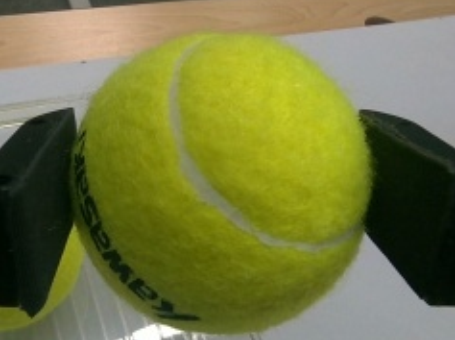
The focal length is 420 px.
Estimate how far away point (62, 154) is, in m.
0.099
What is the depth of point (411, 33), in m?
0.433
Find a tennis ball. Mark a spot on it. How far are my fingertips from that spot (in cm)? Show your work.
Where the fingertips would meet: pixel (206, 156), depth ≈ 10.8 cm
Tennis ball: pixel (219, 179), depth ≈ 7.7 cm
Ahead = object depth - fingertip depth = 7.7 - 10.8 = -3.1 cm
Right of the fingertips ≈ 0.1 cm
Down from the fingertips ≈ 0.6 cm
Total distance = √(ahead² + right² + down²) = √((-3.1)² + 0.1² + 0.6²) = 3.2 cm
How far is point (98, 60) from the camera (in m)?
0.332
